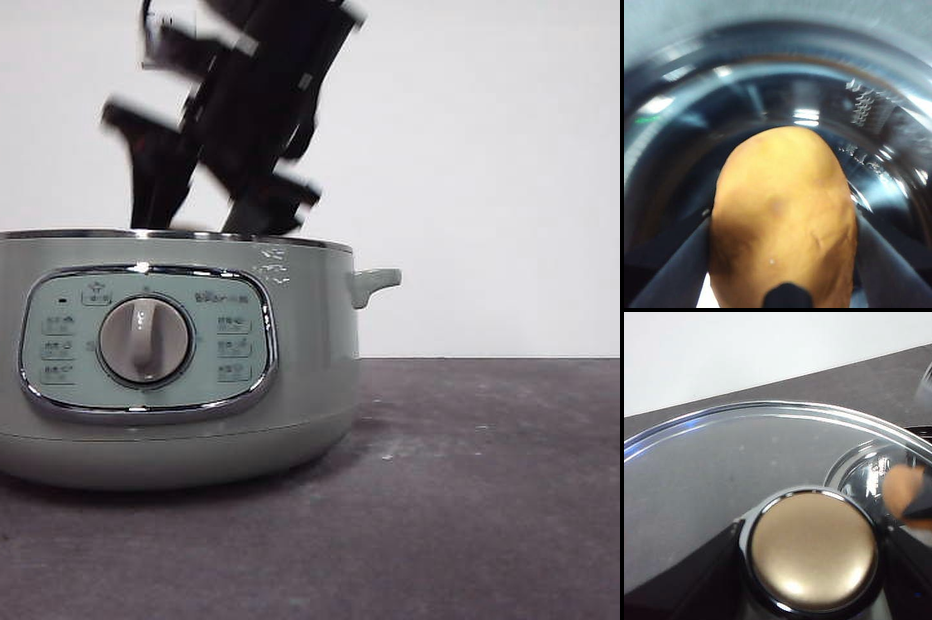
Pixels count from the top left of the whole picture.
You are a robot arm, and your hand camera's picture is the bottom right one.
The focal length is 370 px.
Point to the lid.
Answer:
(690, 479)

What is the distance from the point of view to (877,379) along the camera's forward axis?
2.727ft

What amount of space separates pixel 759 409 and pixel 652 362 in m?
0.625

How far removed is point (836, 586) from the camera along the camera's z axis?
0.101 meters

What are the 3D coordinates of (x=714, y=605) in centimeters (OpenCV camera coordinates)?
(-1.5, 3.4, 9.6)

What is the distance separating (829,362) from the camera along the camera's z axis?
2.897 feet

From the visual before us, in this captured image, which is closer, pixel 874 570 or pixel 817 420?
pixel 874 570

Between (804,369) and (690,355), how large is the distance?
0.258m

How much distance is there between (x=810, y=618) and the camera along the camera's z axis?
3.83 inches

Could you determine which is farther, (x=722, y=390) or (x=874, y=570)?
(x=722, y=390)

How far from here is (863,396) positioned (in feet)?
2.594

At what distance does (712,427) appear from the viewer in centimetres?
23.7

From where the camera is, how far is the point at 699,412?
0.239 m

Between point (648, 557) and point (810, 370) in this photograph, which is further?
point (810, 370)

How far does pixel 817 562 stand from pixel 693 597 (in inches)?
1.40

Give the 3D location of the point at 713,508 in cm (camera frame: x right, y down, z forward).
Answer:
(-3.3, 2.2, 20.0)

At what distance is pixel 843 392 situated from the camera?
2.670ft

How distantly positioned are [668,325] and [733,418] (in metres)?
0.599
